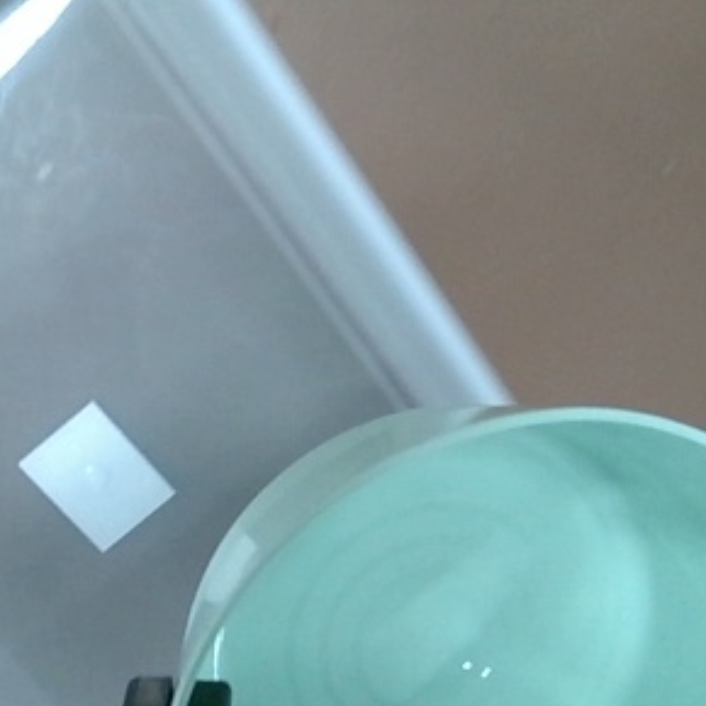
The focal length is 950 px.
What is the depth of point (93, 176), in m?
0.313
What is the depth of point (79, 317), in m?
0.324
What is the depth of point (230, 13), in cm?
30.4
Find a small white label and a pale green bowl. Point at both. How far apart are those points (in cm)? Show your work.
Small white label: at (93, 478), depth ~ 33.9 cm
Pale green bowl: at (544, 636), depth ~ 19.4 cm
Offset across the image ~ 11.6 cm
Depth offset = 33.9 - 19.4 = 14.5 cm
Total distance = sqrt(offset across the image**2 + depth offset**2) = sqrt(11.6**2 + 14.5**2) = 18.6 cm
